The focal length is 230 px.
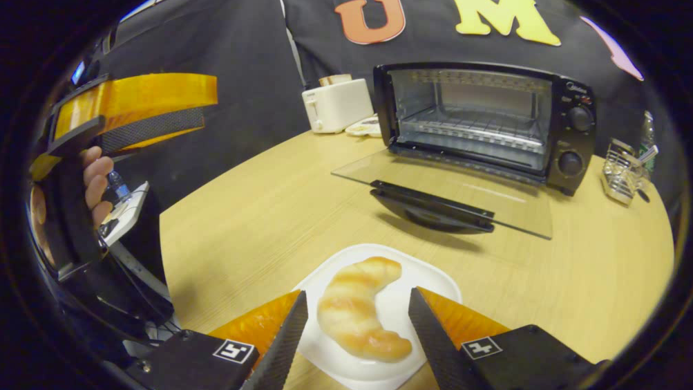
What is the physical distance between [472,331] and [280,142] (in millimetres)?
939

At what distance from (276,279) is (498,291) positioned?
226 millimetres

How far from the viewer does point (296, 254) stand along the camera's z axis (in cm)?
25.1

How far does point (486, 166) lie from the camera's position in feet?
0.965

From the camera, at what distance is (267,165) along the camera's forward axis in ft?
1.886

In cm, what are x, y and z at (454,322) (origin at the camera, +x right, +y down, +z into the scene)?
(5.4, 7.1, 8.4)

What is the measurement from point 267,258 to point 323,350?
157 mm

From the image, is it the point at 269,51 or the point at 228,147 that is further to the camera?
the point at 228,147

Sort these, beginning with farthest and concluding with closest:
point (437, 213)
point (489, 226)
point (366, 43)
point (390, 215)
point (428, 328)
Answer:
point (366, 43)
point (390, 215)
point (437, 213)
point (489, 226)
point (428, 328)

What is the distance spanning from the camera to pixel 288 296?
0.411 feet

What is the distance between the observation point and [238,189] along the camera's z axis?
19.07 inches

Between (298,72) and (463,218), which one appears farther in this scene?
(298,72)

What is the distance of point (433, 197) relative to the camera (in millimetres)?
209

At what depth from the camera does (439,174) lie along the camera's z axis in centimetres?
34.0

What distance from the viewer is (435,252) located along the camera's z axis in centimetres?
20.7

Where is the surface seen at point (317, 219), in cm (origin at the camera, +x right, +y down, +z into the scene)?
(-4.0, 3.8, 30.4)

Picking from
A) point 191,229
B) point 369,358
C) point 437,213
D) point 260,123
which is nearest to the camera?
point 369,358

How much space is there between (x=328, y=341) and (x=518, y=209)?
28.1 centimetres

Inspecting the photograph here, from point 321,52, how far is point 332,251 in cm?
82.0

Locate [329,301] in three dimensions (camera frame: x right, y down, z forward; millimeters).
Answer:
(-13, 87, 143)

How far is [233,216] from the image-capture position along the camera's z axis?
0.377 m

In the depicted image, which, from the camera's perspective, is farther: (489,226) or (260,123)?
(260,123)

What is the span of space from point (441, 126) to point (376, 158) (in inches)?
5.94
